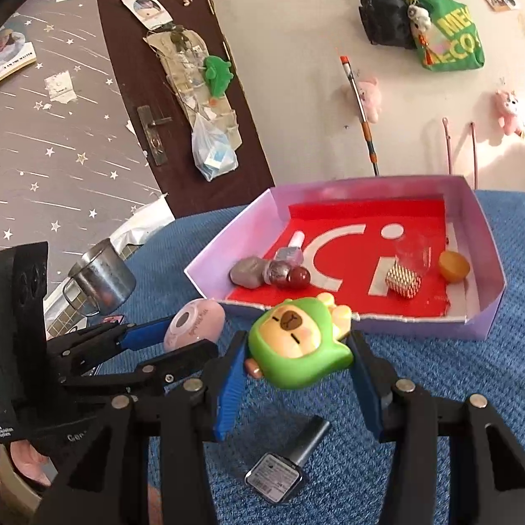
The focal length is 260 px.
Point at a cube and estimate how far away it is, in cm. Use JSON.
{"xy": [402, 280], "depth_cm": 23.9}
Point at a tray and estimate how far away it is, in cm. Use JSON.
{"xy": [481, 250], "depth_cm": 21.2}
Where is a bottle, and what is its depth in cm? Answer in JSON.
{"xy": [283, 469], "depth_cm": 13.8}
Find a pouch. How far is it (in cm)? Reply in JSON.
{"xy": [248, 271], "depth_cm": 32.9}
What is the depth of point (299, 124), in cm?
127.3
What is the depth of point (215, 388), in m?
0.077
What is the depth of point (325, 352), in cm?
10.1
